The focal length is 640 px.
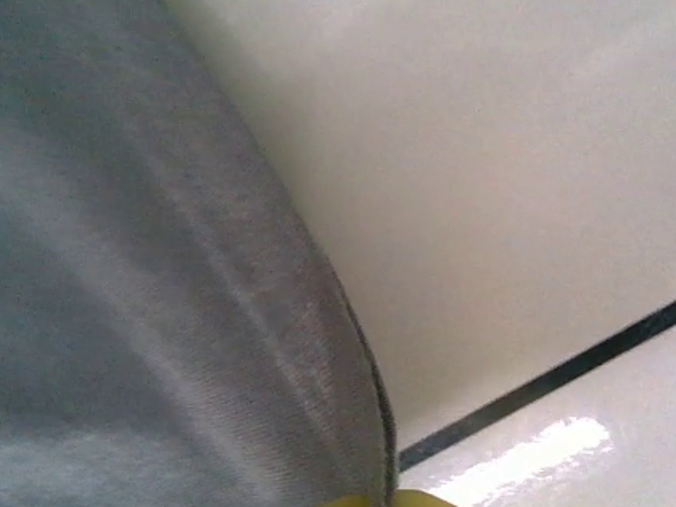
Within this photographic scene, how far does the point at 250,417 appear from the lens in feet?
0.376

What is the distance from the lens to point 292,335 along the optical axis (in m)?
0.112

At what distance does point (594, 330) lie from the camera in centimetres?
10.7

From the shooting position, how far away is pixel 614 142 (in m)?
0.100

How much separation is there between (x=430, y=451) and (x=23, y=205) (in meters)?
0.086

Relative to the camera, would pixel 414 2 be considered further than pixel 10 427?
No

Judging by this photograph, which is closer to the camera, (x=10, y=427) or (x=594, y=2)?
(x=594, y=2)

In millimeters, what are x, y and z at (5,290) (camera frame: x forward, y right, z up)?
(118, -60, -7)

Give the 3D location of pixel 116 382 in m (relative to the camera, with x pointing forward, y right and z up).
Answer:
(0.118, -0.041, -0.024)

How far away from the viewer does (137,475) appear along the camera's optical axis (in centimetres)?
12.1

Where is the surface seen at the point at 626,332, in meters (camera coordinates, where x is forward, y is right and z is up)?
(0.106, 0.049, -0.013)

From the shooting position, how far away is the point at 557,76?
100 millimetres

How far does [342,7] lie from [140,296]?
0.060 meters

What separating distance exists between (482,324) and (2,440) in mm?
94

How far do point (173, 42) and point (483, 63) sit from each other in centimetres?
5.0

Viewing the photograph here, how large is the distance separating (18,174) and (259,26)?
1.92 inches

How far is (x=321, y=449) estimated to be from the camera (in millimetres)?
114

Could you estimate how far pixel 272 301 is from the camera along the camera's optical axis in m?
0.111

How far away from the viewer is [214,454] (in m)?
0.117
